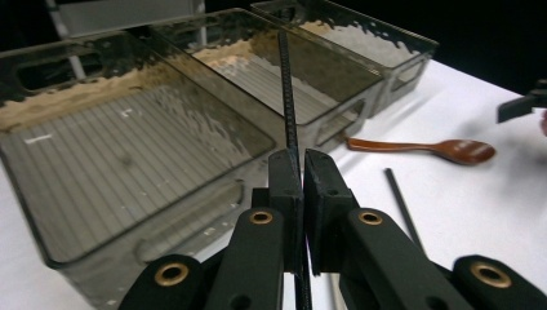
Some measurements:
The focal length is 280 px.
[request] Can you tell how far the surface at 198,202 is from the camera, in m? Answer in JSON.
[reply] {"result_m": 0.183}
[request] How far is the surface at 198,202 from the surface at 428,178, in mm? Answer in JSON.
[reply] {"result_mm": 265}
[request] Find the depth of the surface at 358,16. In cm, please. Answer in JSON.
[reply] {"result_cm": 48.6}
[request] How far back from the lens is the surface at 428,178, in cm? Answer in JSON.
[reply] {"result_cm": 31.9}
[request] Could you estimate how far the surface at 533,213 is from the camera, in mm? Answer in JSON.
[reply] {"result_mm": 297}
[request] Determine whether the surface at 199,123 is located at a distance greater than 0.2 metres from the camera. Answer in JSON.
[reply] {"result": true}
